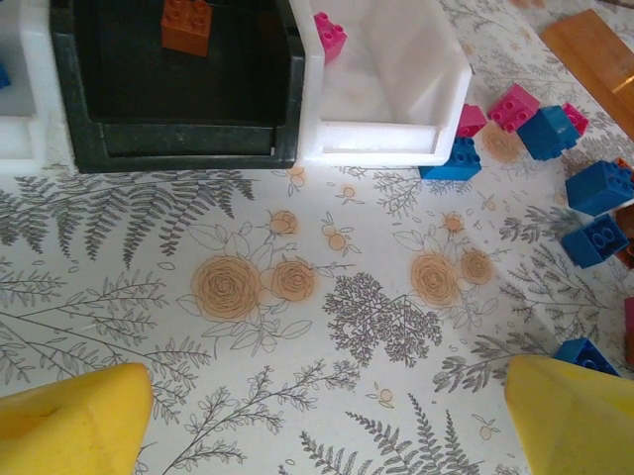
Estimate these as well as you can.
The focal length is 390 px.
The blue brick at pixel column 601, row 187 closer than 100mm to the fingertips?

no

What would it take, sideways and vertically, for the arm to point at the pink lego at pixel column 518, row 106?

right: 180mm; up: 27mm

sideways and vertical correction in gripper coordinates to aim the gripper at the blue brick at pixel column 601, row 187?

right: 245mm; down: 35mm

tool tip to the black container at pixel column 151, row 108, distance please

231mm

